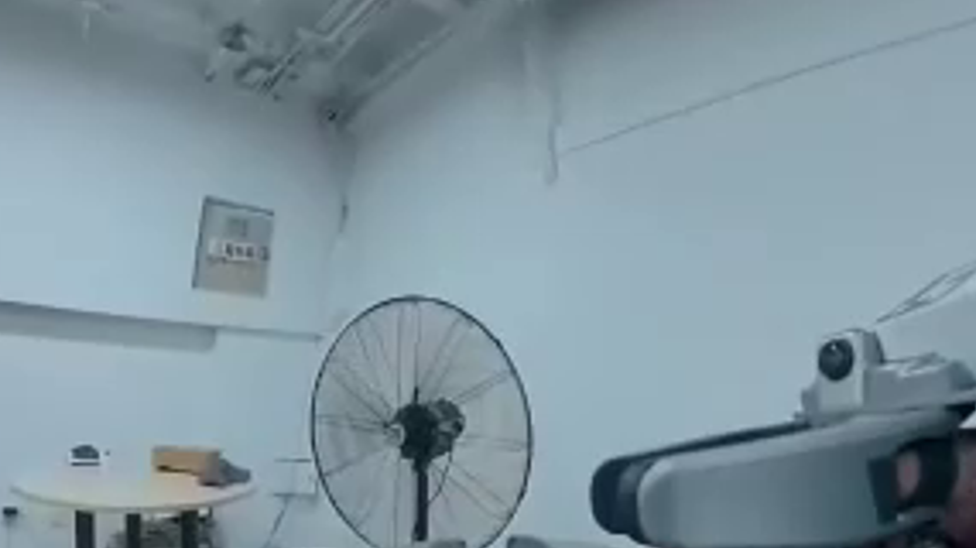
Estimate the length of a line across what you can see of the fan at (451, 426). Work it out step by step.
True size: about 65.1 cm
Edge pixels: (313, 426), (529, 426)
Size in pixels = 529 - 313 = 216 px
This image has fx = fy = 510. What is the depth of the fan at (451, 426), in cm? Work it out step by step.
Depth = focal length * true size / size in pixels = 510 * 65.1 / 216 = 153.7 cm
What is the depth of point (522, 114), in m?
2.425
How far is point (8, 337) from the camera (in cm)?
216.2
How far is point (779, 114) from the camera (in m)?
1.548
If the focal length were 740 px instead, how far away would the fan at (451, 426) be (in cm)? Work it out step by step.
Depth = focal length * true size / size in pixels = 740 * 65.1 / 216 = 223.0 cm
